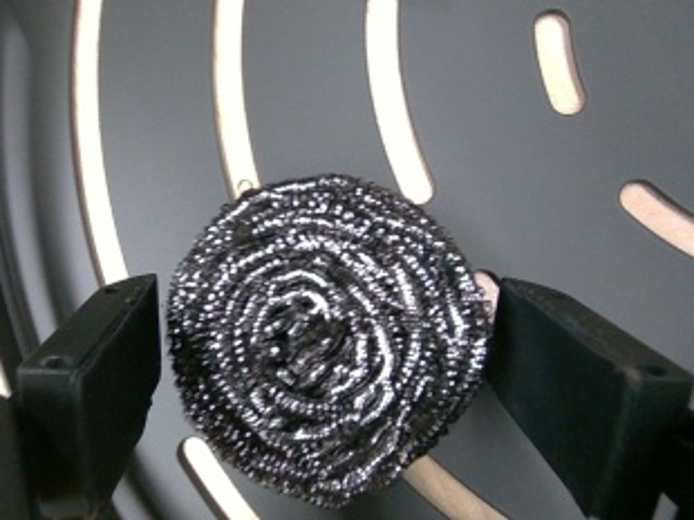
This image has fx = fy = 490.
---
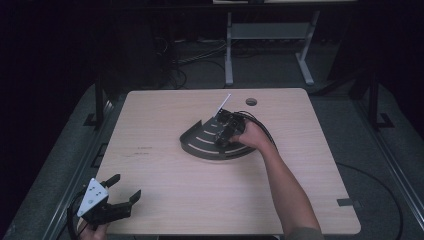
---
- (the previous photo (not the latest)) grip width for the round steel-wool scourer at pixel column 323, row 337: 1.9 inches
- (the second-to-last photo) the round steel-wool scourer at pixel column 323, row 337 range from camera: 2.7 inches
